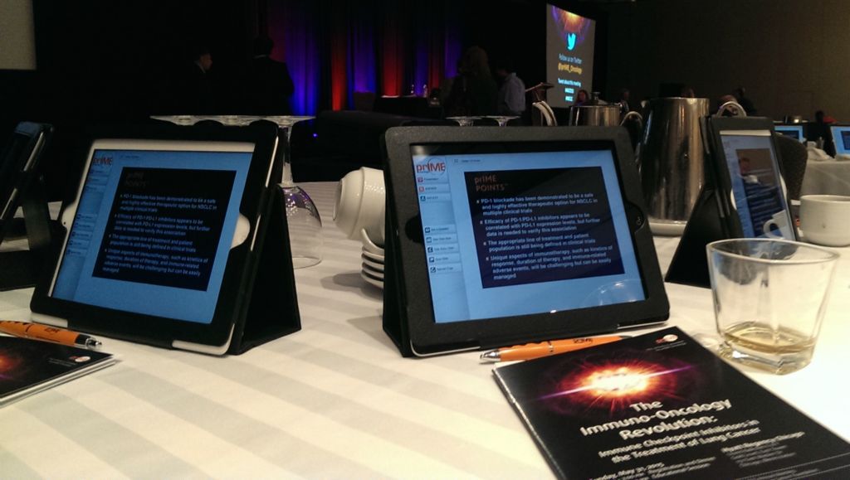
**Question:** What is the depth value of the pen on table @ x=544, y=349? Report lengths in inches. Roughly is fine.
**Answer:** 30in

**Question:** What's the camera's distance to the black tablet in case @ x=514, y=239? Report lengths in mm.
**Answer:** 823mm

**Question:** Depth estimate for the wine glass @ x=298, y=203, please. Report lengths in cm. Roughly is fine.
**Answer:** 114cm

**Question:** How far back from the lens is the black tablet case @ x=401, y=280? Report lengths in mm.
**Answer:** 778mm

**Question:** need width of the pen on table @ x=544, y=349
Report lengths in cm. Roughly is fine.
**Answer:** 1cm

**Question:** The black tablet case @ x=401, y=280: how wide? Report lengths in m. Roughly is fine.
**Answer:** 0.25m

